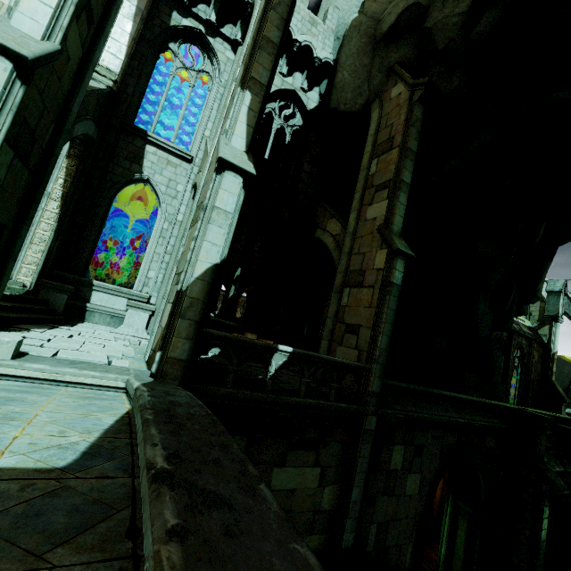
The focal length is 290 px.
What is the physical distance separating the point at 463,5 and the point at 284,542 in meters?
16.0

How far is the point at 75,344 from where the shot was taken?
6828 mm

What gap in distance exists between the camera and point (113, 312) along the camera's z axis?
1017 centimetres

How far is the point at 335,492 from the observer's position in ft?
26.4

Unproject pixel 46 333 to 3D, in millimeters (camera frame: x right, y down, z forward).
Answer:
(-6096, 1219, 7293)

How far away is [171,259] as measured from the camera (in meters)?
11.3

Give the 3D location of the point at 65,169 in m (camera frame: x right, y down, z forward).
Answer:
(-7.36, -3.87, 9.55)

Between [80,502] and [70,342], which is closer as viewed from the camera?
[80,502]

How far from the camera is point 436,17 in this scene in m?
10.9

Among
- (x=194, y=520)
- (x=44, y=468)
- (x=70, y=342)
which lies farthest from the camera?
(x=70, y=342)

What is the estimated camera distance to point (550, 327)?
79.5 ft

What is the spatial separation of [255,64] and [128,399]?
27.1 feet

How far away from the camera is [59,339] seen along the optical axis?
6957 millimetres

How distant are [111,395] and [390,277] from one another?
25.8ft

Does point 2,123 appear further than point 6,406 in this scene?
Yes

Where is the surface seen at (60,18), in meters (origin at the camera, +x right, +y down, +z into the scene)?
(-4.40, -5.21, 5.57)

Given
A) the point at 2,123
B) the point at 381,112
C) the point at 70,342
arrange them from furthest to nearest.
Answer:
the point at 381,112 > the point at 70,342 > the point at 2,123

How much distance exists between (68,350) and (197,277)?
126 inches

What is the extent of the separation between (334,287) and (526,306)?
1414cm

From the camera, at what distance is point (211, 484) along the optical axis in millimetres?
1859

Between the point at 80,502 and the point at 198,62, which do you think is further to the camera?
the point at 198,62

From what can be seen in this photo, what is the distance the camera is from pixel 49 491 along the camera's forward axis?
189 cm

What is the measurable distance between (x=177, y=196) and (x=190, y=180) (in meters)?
0.88
